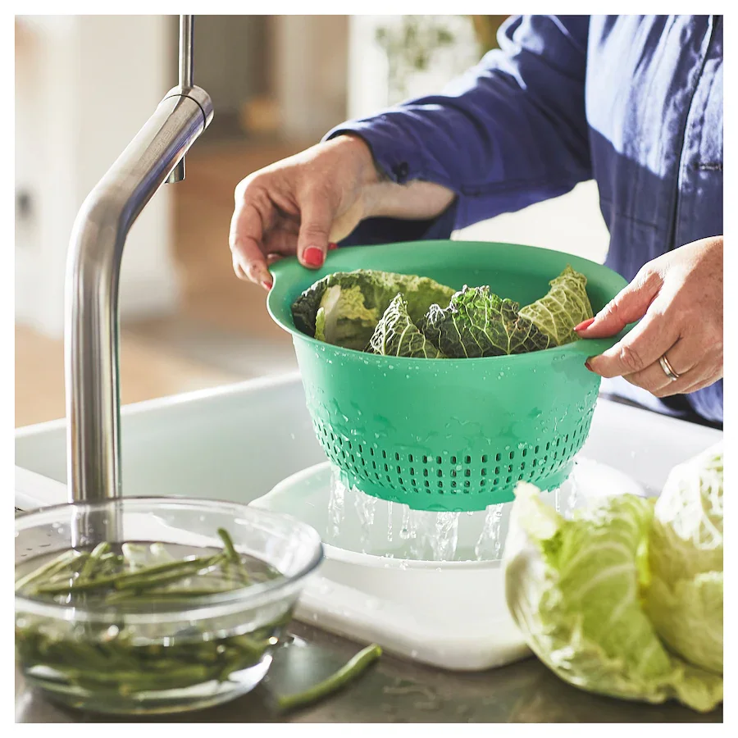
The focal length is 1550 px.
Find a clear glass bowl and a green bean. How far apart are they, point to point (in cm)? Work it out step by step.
Clear glass bowl: pixel (158, 630), depth ≈ 92.7 cm
Green bean: pixel (332, 680), depth ≈ 98.6 cm
Difference across the image ≈ 11.1 cm
Depth difference = 98.6 - 92.7 = 5.9 cm
Distance = √(difference across the image² + depth difference²) = √(11.1² + 5.9²) = 12.6 cm
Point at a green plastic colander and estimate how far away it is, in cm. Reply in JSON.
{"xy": [449, 398], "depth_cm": 116.7}
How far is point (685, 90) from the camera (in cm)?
155.9
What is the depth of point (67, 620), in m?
0.927
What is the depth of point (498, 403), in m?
1.179
